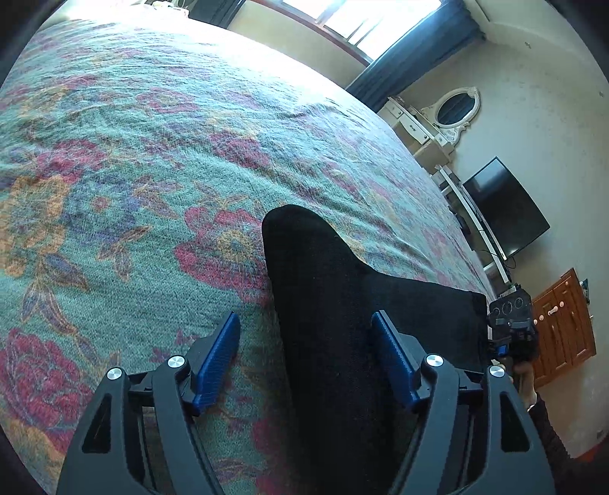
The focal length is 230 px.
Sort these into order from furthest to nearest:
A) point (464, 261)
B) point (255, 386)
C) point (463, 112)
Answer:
point (463, 112) > point (464, 261) > point (255, 386)

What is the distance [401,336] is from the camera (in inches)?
3.77

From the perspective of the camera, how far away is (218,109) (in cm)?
21.1

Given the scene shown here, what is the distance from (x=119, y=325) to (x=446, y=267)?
18.31 inches

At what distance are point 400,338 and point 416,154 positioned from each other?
238.1 centimetres

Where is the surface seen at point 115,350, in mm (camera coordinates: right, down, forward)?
(-77, 39, 65)

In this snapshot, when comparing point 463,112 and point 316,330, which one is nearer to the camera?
point 316,330

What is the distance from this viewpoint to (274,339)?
116 millimetres

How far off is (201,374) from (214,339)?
0.066 ft

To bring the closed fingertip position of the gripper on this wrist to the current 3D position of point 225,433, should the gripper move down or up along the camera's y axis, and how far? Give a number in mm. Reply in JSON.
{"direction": "down", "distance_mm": 43}

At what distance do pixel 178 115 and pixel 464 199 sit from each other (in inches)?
83.44

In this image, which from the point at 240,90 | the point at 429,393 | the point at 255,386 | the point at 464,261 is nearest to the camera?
the point at 429,393

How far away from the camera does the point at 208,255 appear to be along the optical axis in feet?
0.390

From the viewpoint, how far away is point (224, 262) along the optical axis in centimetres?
12.3

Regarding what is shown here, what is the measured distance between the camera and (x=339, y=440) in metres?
0.074

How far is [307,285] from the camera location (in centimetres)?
11.3

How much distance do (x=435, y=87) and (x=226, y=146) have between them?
127.99 inches

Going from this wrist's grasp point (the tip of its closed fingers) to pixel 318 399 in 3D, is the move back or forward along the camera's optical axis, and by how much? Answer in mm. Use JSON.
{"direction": "back", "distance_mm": 44}

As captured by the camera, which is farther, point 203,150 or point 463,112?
point 463,112

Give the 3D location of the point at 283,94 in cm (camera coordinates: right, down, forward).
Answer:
(-4.1, -30.3, 36.6)

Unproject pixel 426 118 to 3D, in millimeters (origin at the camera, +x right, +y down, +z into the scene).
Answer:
(1469, -1644, 2191)

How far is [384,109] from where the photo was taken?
7.812ft

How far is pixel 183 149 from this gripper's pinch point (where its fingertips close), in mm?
150

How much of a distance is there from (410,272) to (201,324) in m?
0.236

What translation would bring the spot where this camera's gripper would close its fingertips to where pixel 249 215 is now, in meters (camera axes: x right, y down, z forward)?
(-0.037, -0.061, 0.023)

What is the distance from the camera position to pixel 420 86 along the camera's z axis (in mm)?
2167
